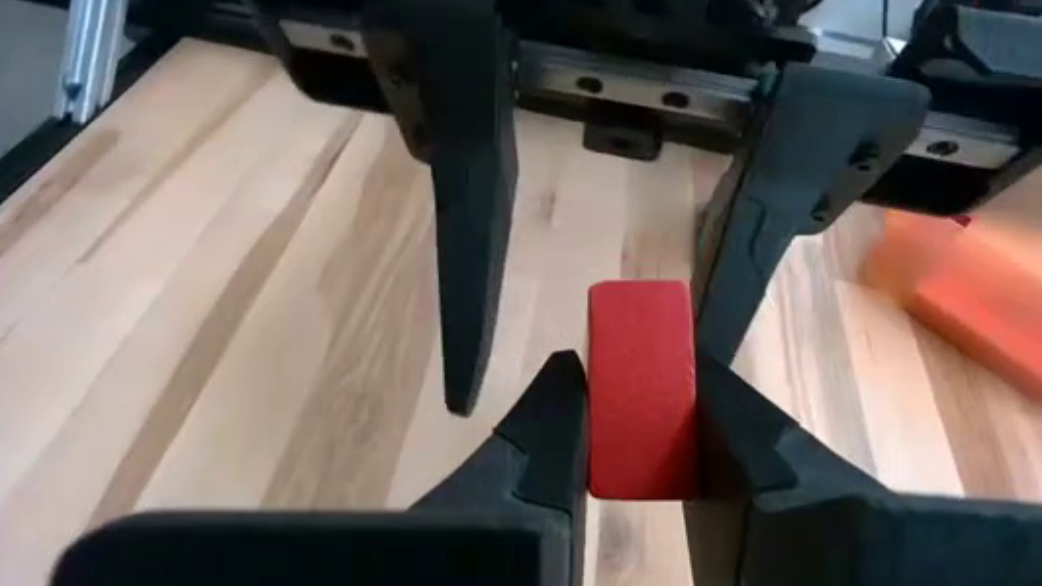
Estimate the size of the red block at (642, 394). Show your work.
True span ≈ 2.9 cm
Endpoints: (640, 280), (644, 498)
Apparent span = √((644 − 640)² + (498 − 280)²) = 218 px
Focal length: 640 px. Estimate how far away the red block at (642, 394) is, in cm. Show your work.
Distance from the camera = focal length × true span / apparent span = 640 × 2.9 / 218 = 8.5 cm
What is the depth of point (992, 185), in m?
0.150
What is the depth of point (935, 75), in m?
0.129
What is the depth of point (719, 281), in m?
0.123
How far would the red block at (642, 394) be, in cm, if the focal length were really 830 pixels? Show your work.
Distance from the camera = focal length × true span / apparent span = 830 × 2.9 / 218 = 11.0 cm
